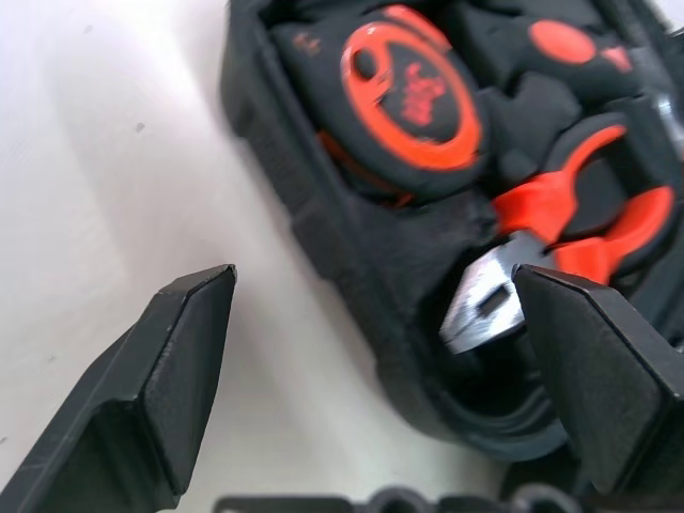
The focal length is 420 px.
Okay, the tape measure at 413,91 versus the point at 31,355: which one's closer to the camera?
Of the tape measure at 413,91 and the point at 31,355, the camera is closer to the point at 31,355.
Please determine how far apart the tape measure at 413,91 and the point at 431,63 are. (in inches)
A straight line from the tape measure at 413,91 to the point at 431,63 would be 0.6 inches long.
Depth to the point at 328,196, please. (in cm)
Seen from the camera, the point at 328,196 lies at a depth of 9.7 centimetres.
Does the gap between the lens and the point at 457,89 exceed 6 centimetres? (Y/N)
Y
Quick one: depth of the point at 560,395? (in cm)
The point at 560,395 has a depth from the camera of 8.3 centimetres.
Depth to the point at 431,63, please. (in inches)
Seen from the camera, the point at 431,63 lies at a depth of 4.8 inches.
